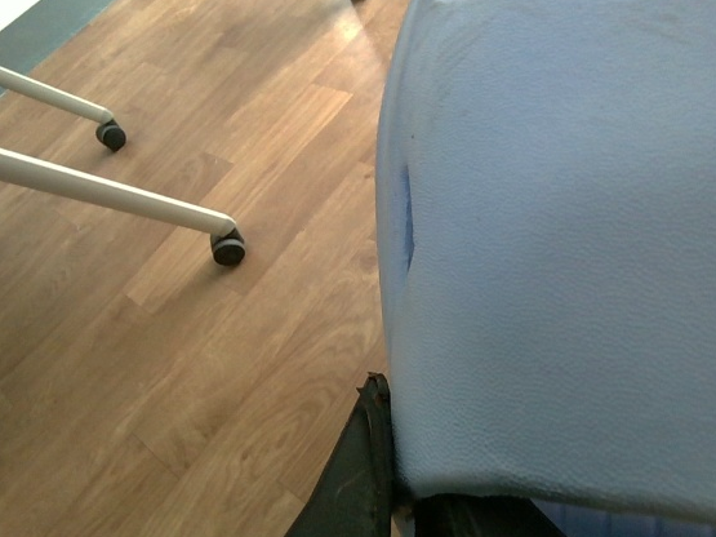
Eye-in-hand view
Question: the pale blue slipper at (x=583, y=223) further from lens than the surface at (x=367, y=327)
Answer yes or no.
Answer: no

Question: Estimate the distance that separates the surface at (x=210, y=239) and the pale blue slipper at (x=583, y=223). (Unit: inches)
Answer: 28.6 in

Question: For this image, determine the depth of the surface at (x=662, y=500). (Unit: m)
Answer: 0.057 m

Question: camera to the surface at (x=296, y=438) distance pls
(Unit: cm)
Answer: 58.6 cm

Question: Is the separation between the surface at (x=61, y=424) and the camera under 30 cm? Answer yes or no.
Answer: no

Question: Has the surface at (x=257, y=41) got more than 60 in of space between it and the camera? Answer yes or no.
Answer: no

